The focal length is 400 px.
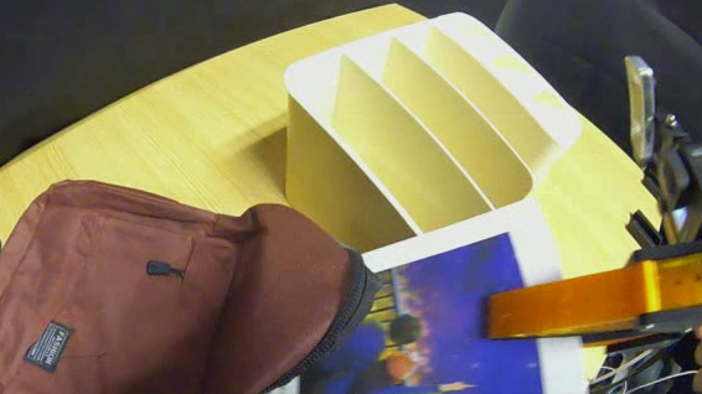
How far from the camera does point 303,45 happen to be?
2.053 feet

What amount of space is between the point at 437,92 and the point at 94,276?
415mm

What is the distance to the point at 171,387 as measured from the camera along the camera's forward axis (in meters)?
0.25

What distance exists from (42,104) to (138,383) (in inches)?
15.66

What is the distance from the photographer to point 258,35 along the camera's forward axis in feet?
1.98

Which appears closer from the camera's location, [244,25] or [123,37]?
[123,37]

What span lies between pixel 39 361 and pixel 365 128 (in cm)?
40.9

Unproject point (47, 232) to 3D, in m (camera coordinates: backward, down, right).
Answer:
(-0.283, 0.029, -0.272)

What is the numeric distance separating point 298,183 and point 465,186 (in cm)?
17.7

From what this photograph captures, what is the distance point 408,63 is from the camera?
436 millimetres

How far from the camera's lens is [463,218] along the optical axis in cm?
38.7

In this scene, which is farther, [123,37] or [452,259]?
[123,37]

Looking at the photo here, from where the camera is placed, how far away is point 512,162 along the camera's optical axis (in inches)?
16.18

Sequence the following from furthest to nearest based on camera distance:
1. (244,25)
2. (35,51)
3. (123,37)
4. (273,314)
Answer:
(244,25) → (123,37) → (35,51) → (273,314)

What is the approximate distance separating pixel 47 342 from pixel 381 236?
1.022 feet

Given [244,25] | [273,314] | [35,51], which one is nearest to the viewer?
[273,314]

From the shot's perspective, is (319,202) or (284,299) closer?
(284,299)

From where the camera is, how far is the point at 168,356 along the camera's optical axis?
269 millimetres

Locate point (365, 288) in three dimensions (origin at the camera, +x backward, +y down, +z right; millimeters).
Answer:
(-183, 48, 8)

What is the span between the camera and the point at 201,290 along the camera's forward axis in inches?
12.09

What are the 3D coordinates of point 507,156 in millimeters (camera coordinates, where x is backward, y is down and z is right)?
(-412, -53, 175)

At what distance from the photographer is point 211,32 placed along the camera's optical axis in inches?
20.49

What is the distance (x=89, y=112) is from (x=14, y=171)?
144 mm
